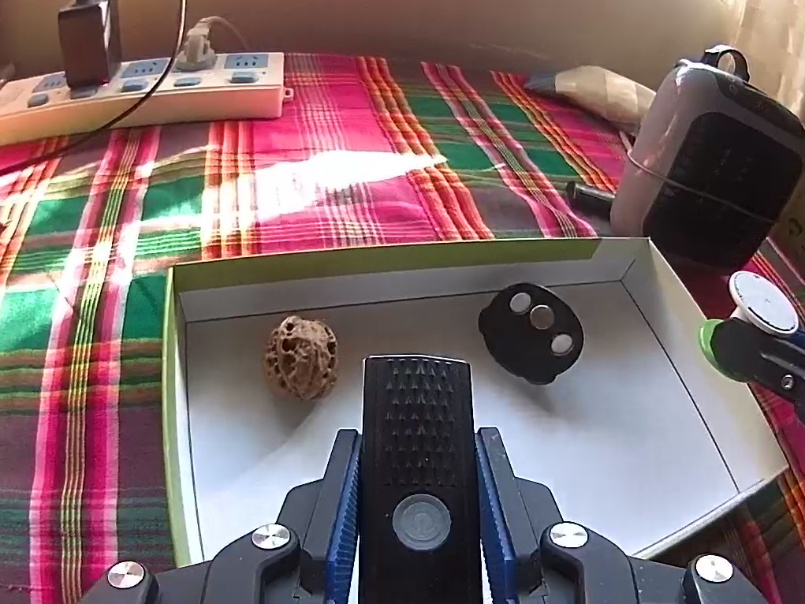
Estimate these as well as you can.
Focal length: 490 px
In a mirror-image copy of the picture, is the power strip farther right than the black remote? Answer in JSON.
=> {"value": "yes"}
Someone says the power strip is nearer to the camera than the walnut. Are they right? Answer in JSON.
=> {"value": "no"}
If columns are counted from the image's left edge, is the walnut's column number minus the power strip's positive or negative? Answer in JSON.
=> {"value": "positive"}
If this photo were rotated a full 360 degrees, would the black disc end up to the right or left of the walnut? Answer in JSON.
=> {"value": "right"}
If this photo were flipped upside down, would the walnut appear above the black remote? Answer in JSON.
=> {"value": "no"}
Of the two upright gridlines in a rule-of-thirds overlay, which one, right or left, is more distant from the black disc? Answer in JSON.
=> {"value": "left"}
